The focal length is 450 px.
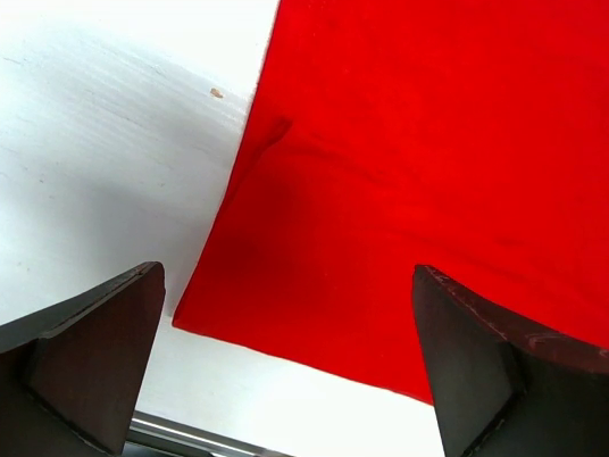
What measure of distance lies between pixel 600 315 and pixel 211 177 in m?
0.274

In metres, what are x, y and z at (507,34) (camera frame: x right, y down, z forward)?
(0.100, -0.096, 0.218)

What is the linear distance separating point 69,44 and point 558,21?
233 millimetres

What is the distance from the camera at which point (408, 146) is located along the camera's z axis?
0.778 feet

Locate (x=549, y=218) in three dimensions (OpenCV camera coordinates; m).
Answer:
(0.147, -0.006, 0.266)

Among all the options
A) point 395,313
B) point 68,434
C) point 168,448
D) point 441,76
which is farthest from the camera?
point 168,448

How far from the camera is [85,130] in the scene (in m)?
0.214

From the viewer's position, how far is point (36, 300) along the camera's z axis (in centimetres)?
24.9

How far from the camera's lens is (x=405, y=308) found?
0.282 meters

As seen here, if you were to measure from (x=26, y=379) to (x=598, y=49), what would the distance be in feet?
0.907

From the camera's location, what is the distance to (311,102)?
0.222 metres

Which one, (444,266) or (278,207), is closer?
(278,207)

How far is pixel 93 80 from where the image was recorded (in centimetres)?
20.5

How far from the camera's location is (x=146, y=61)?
20.4cm

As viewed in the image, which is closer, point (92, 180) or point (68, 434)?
point (68, 434)

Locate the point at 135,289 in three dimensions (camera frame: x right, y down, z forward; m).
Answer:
(-0.049, 0.017, 0.128)

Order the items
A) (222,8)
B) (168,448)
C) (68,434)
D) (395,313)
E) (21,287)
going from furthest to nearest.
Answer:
(168,448) → (395,313) → (21,287) → (222,8) → (68,434)

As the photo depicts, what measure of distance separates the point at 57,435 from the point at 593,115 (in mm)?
278

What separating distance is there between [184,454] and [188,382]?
63mm

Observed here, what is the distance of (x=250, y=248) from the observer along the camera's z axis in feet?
0.823

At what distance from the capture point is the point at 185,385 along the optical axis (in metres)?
0.288

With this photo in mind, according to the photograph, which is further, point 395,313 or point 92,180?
point 395,313

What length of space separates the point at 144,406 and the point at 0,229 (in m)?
0.143
